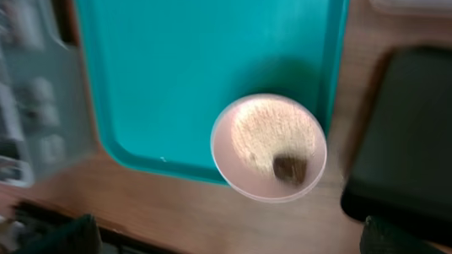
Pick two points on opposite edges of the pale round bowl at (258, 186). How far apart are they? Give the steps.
True span ≈ 12.5 cm
Edge pixels: (211, 148), (326, 148)
Span in pixels = 326 - 211 = 115 px
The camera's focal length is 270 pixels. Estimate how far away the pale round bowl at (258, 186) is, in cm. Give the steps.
Depth = focal length · true span / span in pixels = 270 · 12.5 / 115 = 29.3 cm
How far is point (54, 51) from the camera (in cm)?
33.5
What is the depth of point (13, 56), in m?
0.296
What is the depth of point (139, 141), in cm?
39.6
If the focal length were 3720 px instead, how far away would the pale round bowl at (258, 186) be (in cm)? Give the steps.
Depth = focal length · true span / span in pixels = 3720 · 12.5 / 115 = 404.3 cm
